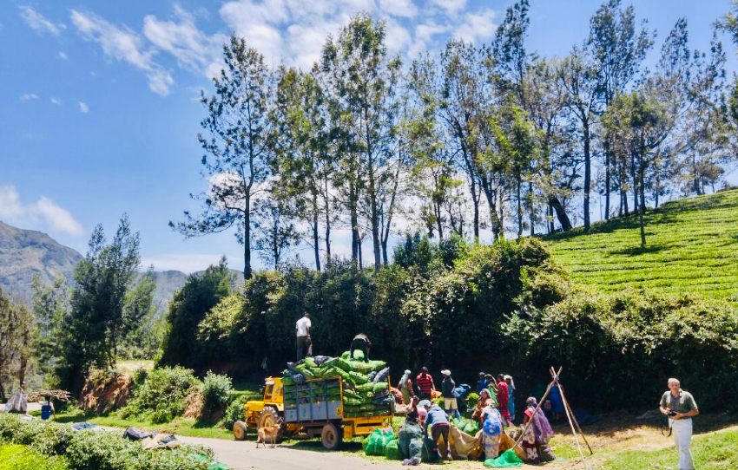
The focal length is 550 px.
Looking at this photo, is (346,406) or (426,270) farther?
(426,270)

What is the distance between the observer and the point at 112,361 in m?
37.7

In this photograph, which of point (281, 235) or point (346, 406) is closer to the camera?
point (346, 406)

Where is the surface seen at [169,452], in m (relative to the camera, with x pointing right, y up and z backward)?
(-4.69, -5.11, -12.93)

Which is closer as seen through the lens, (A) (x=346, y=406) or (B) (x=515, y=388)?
(A) (x=346, y=406)

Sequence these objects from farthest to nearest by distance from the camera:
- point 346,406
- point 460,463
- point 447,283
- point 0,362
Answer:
point 0,362 → point 447,283 → point 346,406 → point 460,463

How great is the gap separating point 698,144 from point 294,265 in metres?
51.3

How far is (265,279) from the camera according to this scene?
106 ft

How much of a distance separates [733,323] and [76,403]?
36.1 m

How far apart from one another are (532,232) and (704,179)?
122 ft

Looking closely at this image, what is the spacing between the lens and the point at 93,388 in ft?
115

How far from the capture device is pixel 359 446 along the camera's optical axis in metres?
16.4

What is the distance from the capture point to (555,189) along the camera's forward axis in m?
37.4

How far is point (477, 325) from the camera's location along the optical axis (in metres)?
22.0

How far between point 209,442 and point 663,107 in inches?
1712

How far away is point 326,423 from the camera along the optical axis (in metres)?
16.3

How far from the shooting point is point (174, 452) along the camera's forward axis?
12.9 meters

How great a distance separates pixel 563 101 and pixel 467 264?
35268 mm

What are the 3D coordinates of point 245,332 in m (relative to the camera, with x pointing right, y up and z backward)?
(-7.09, -5.60, -31.50)

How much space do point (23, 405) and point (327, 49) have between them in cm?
2499

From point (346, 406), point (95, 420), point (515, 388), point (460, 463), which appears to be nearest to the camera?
point (460, 463)

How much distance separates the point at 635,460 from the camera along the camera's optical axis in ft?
39.6

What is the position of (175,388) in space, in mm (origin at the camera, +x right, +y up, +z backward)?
(-9957, -7899, -28344)
